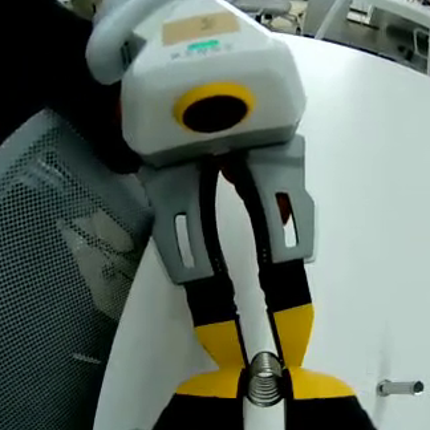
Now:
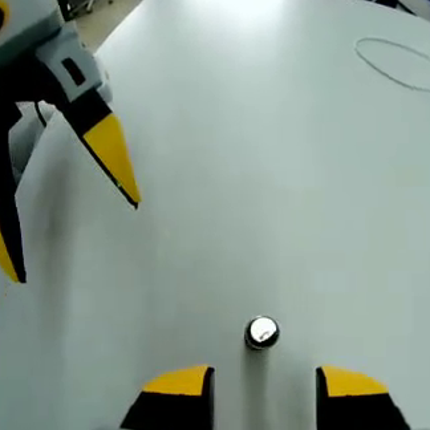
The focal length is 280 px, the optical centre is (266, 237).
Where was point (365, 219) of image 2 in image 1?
out of view
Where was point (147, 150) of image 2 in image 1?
hidden
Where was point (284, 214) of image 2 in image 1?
[400, 306]
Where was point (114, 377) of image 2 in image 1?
[267, 410]
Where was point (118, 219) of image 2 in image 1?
hidden
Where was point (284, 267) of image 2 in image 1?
[396, 344]
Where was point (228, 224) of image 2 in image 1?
[365, 308]
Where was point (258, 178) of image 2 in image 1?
[386, 274]
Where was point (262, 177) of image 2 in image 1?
[388, 274]
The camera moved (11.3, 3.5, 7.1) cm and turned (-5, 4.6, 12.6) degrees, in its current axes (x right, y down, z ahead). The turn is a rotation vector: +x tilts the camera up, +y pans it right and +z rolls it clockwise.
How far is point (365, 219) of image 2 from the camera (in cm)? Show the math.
Match in image 1: out of view, so can't triangulate
Depth ≈ 20.7 cm
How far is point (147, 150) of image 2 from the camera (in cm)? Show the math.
Match in image 1: hidden, so can't triangulate
Depth ≈ 22.1 cm
